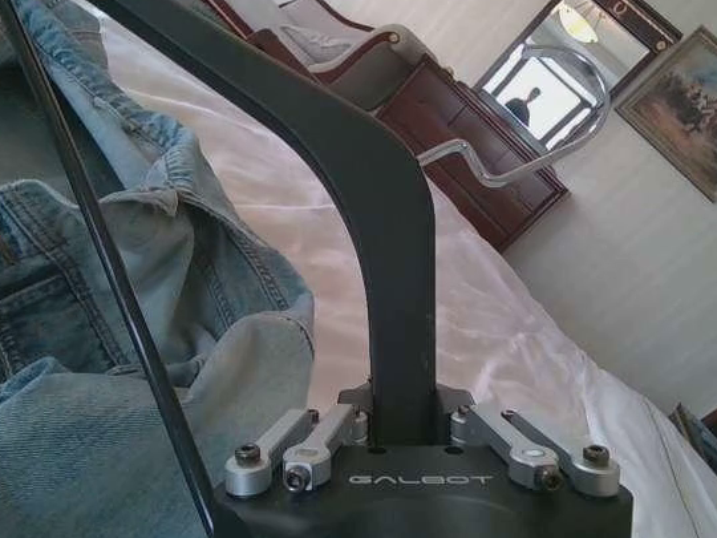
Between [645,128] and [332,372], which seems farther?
[645,128]

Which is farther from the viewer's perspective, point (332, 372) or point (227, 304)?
point (332, 372)

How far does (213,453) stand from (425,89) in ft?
10.18

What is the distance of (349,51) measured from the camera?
2998mm

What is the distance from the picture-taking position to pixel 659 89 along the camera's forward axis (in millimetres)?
3010

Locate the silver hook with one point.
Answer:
(606, 96)

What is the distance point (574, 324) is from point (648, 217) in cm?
81.6

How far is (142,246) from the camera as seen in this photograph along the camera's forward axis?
328mm

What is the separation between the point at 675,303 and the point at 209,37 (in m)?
3.54

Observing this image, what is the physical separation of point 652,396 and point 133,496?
12.021 ft

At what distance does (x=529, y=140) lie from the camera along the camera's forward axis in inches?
129.74

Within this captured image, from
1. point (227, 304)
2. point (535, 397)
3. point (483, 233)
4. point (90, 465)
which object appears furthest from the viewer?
point (483, 233)

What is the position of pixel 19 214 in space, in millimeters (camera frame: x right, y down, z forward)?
(-201, -32, 315)

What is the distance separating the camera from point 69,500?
0.21 metres

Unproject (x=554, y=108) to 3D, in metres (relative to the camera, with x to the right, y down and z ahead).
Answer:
(1.235, -1.014, 3.242)

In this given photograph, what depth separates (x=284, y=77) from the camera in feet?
0.72

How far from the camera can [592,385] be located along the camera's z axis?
1.24 metres

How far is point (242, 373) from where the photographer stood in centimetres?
30.3
